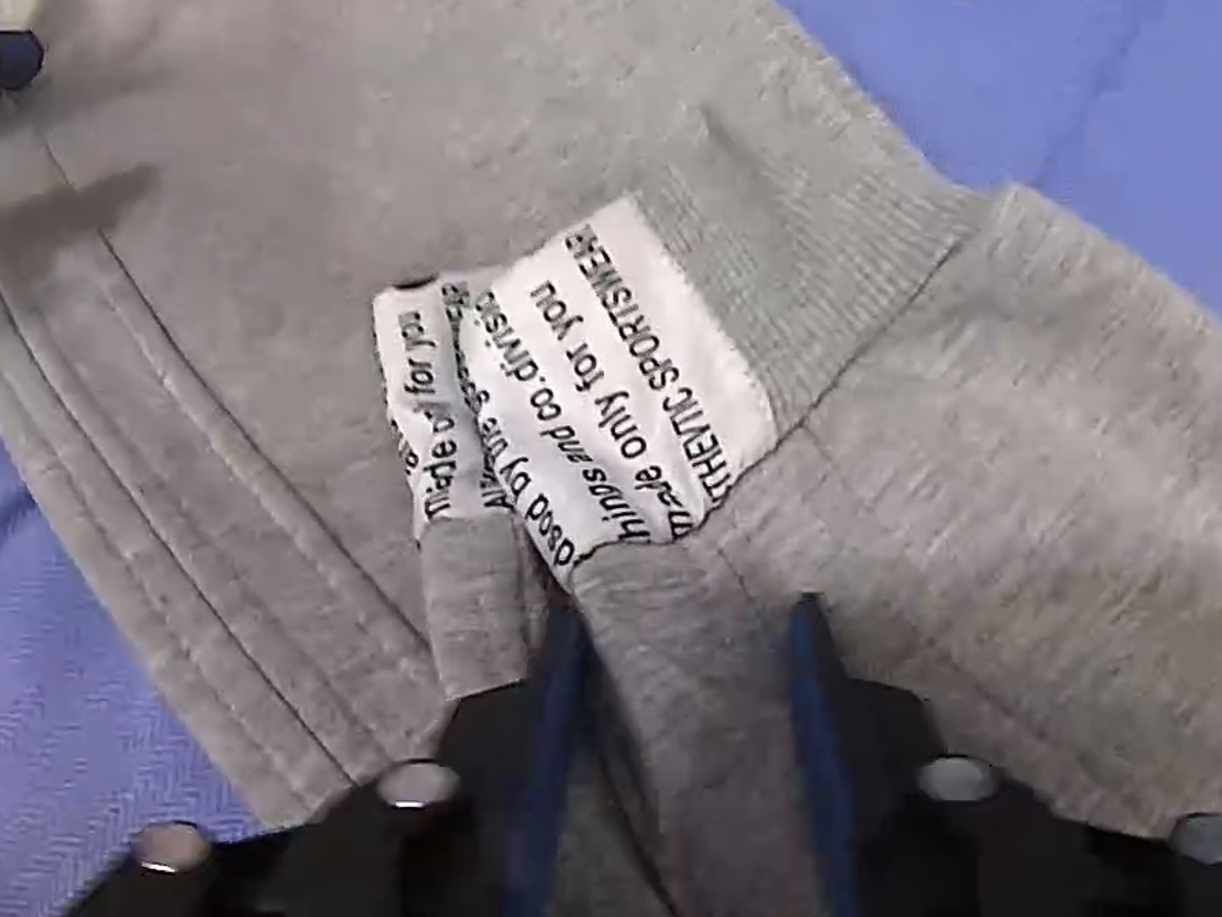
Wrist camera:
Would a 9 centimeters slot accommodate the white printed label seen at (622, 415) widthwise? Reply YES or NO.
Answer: YES
